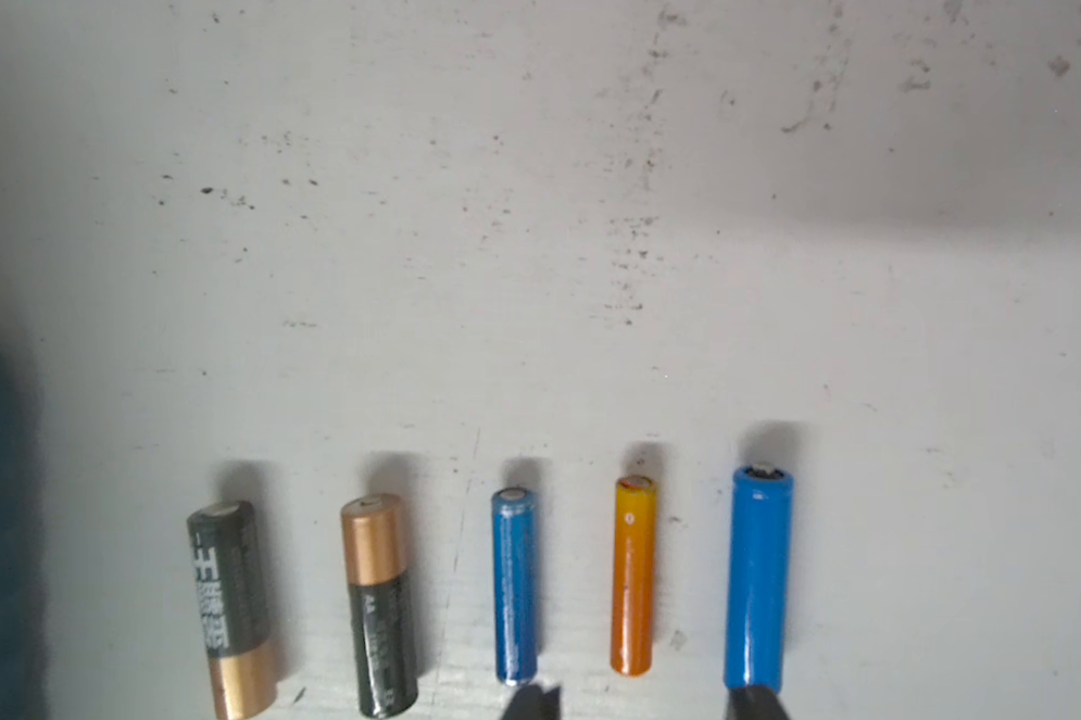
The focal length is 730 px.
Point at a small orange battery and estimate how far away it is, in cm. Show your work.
Position in the image: (635, 492)
Edge pixels: (631, 676), (637, 476)
Span in the image = √((637 - 631)² + (676 - 476)²) = 200 px
True span ≈ 4.6 cm
Depth = focal length × true span / span in the image = 730 × 4.6 / 200 = 16.8 cm
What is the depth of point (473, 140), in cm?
17.2
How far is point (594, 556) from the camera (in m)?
0.181
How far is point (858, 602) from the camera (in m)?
0.179
